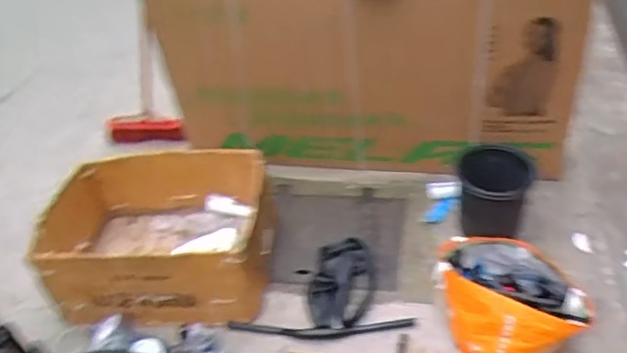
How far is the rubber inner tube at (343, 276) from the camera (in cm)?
177.7
